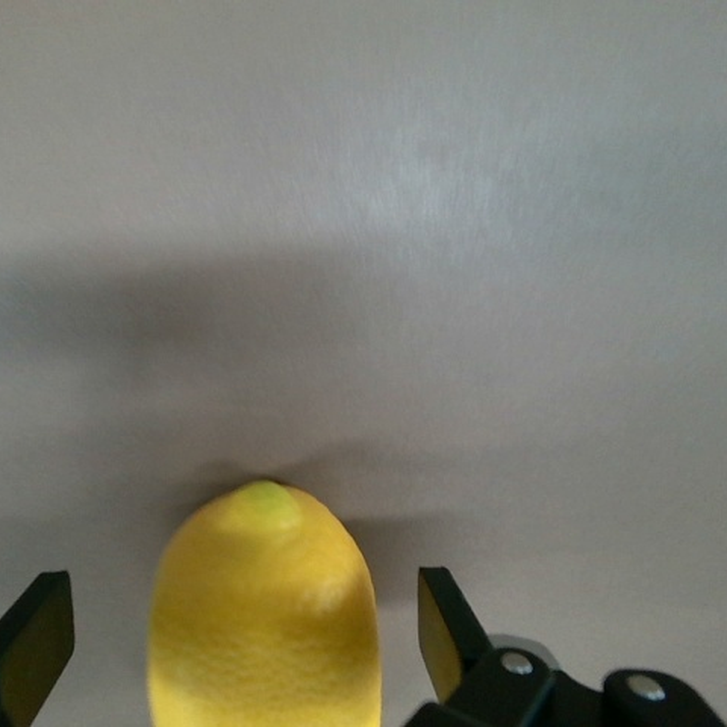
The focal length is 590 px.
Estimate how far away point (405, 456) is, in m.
0.176
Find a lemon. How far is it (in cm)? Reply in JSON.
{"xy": [261, 621], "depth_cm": 13.3}
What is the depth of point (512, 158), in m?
0.160
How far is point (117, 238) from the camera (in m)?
0.164
